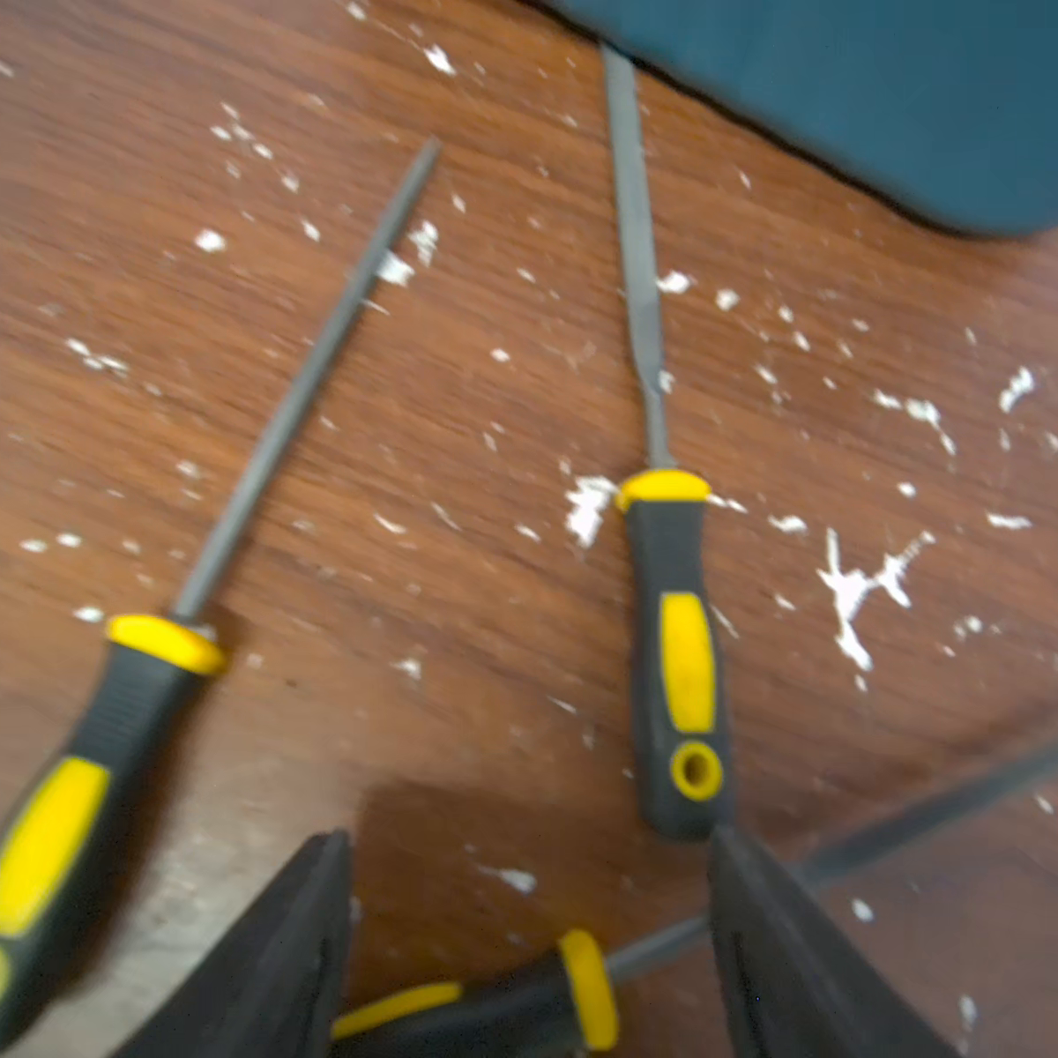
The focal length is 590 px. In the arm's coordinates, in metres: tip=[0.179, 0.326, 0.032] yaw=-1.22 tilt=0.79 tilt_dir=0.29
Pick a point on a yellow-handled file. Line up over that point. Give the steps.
Yellow-handled file: pixel (494, 1004)
Where the gripper would land: (492, 854)
Error right in the image ≈ -0.001 m
Error up in the image ≈ -0.019 m
Image right, in the arm's axes = (cos(yaw), sin(yaw)) = (cos(-1.22), sin(-1.22)) = (0.344, -0.939)
Image up, in the arm's axes = (-sin(yaw), cos(yaw)) = (0.939, 0.344)
Move = error right × image right + error up × image up = -0.001 × (0.344, -0.939) + (-0.019) × (0.939, 0.344) = (-0.018, -0.006) m
Target = tip + move = (0.179, 0.326) + (-0.018, -0.006) = (0.161, 0.320) m
Distance to move = √((-0.018)² + (-0.006)²) = 0.019 m
Already lined up (within 0.02 m)? 0.019 < 0.02, so yes
